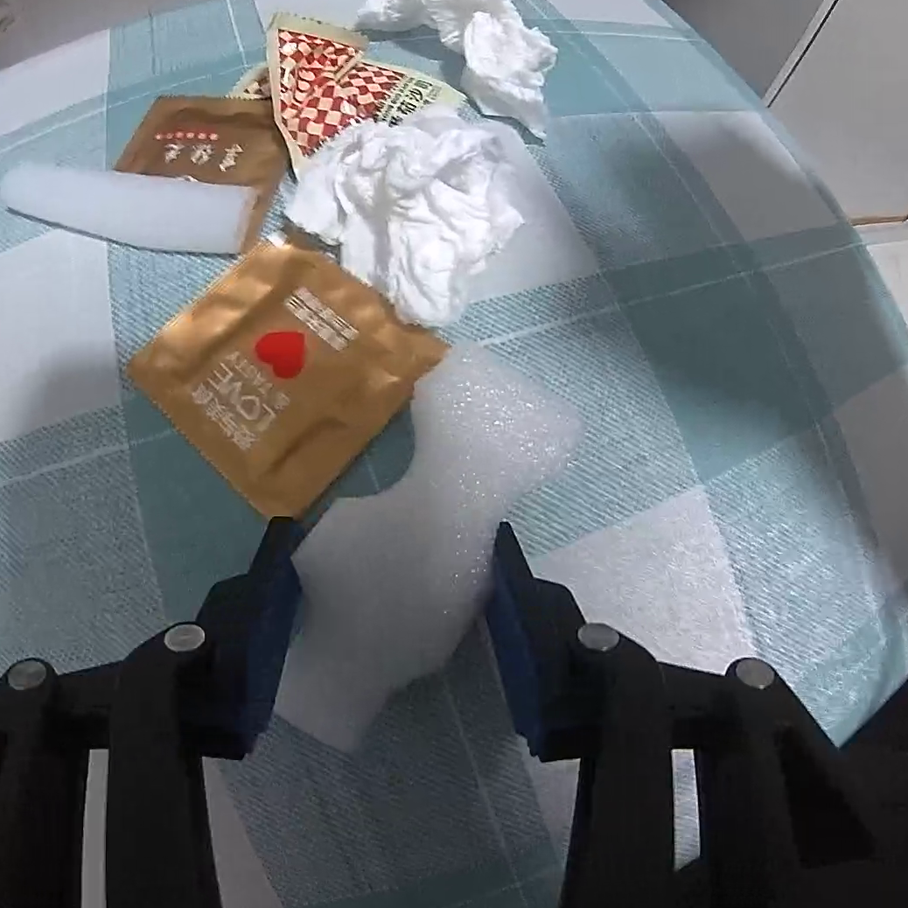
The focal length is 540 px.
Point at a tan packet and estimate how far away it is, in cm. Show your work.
Pixel: (292, 363)
Opposite edges: (201, 453), (363, 283)
Apparent size = √((363 - 201)² + (453 - 283)²) = 235 px
Actual size ≈ 6.2 cm
Depth = focal length · actual size / apparent size = 540 · 6.2 / 235 = 14.2 cm
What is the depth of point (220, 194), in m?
0.143
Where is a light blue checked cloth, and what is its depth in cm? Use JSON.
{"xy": [759, 489], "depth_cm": 13.4}
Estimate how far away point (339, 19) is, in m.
0.193
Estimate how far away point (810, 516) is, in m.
0.131
